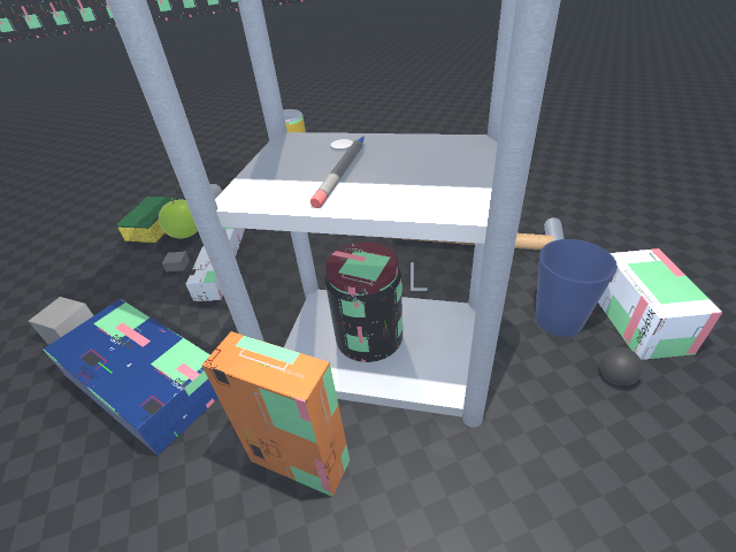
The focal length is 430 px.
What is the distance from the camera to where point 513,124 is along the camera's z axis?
251 millimetres

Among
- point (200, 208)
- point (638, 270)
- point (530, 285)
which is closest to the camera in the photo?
point (200, 208)

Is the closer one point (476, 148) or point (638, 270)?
point (476, 148)

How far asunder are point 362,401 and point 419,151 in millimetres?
286

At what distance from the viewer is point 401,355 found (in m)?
0.525

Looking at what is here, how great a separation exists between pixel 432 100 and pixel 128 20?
3.707 feet

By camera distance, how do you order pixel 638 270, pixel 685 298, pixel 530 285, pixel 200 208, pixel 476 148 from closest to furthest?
1. pixel 200 208
2. pixel 476 148
3. pixel 685 298
4. pixel 638 270
5. pixel 530 285

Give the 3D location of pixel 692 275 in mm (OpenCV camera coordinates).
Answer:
(473, -1, 619)

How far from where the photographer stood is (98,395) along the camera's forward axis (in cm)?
46.4

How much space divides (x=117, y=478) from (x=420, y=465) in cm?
31.8

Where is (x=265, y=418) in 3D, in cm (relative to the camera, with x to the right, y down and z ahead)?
(-8.8, 12.1, 36.2)

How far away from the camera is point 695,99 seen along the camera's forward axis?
1130 millimetres

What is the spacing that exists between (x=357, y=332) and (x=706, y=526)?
1.197 ft

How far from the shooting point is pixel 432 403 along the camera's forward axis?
47.2 cm

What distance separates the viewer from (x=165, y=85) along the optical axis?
28.6 cm

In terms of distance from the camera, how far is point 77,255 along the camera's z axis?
0.774 meters

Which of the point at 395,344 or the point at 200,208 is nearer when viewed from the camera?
the point at 200,208

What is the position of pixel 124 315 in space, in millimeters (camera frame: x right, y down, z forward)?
(-320, 52, 559)

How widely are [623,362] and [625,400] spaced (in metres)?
0.045

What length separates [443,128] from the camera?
1104 mm

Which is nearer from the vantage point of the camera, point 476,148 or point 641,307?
point 476,148

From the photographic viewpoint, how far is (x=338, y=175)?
37.2 centimetres

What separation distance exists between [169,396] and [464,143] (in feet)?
1.330
